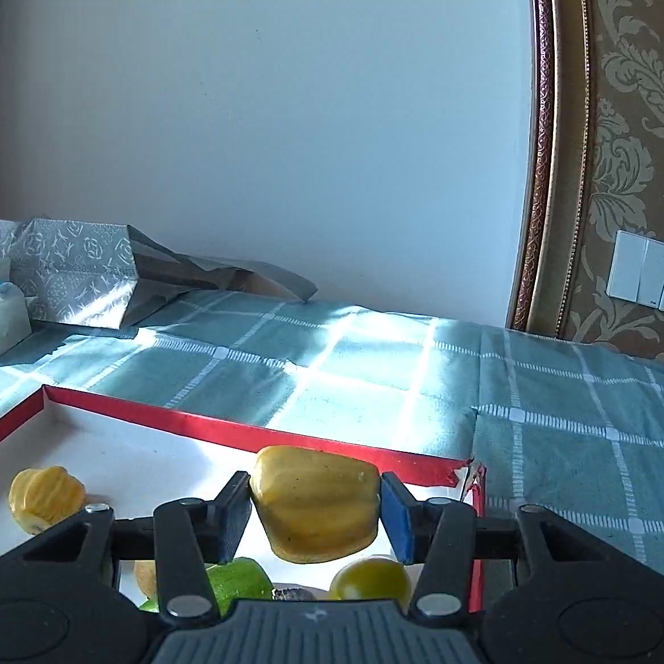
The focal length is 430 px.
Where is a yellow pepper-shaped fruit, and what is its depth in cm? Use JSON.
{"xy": [316, 504], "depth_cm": 11.9}
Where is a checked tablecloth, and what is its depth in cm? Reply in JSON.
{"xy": [575, 409], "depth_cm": 32.4}
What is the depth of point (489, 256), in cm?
55.7
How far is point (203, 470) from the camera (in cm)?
24.9
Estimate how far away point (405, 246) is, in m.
0.596
